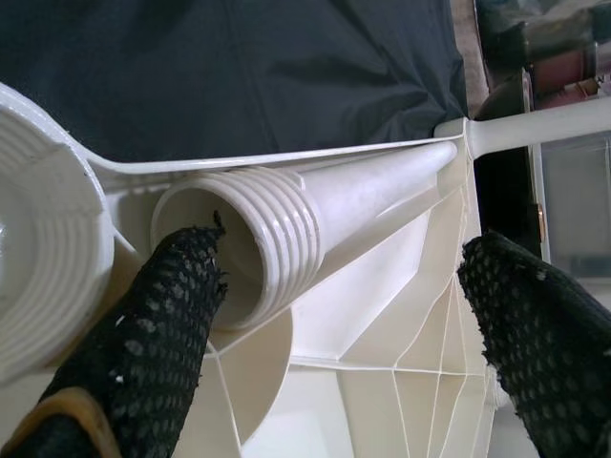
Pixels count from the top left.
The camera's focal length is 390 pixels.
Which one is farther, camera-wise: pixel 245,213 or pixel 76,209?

pixel 245,213

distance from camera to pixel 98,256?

74 mm

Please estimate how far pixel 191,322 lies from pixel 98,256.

23 mm

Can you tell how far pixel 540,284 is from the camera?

74 mm

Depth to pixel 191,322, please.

72 mm

